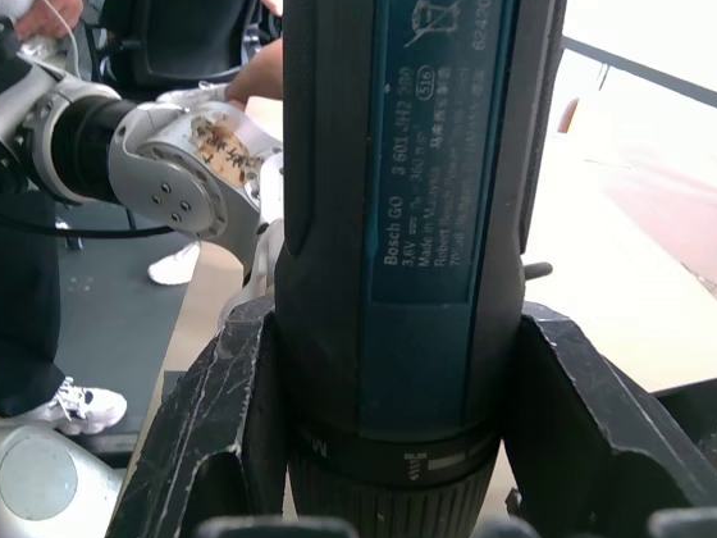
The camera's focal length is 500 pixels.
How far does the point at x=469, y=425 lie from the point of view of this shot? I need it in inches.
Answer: 2.9 in from the camera.
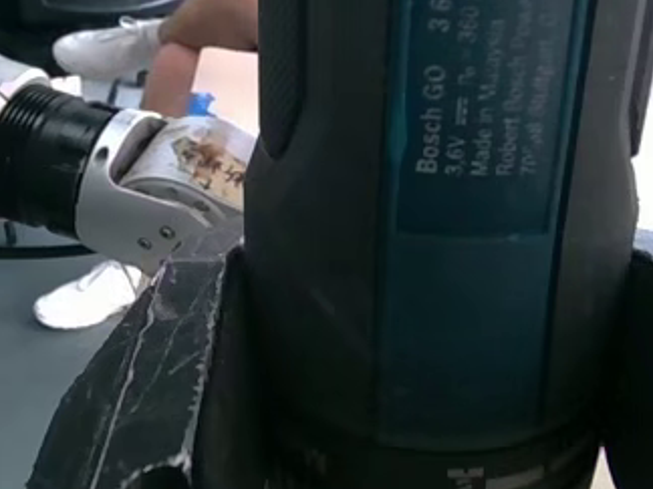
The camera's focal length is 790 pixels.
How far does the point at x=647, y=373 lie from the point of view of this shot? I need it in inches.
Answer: 2.9 in from the camera.
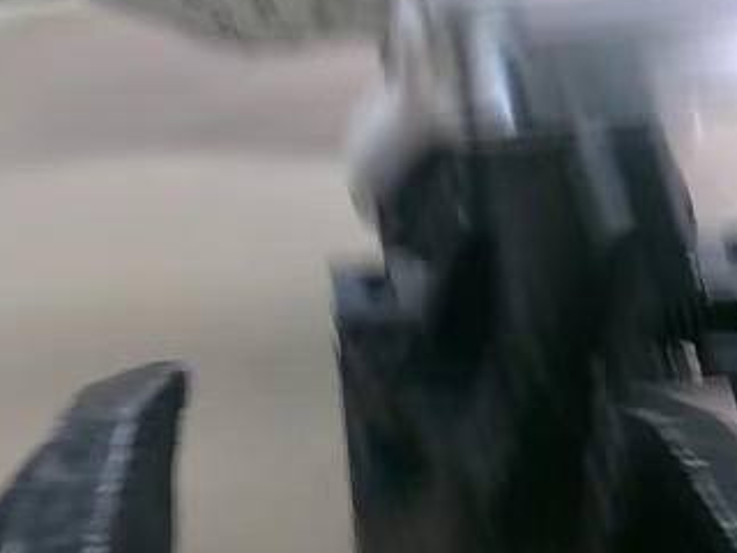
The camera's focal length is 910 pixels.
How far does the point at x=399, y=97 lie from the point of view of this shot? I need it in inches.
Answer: 5.4 in from the camera.
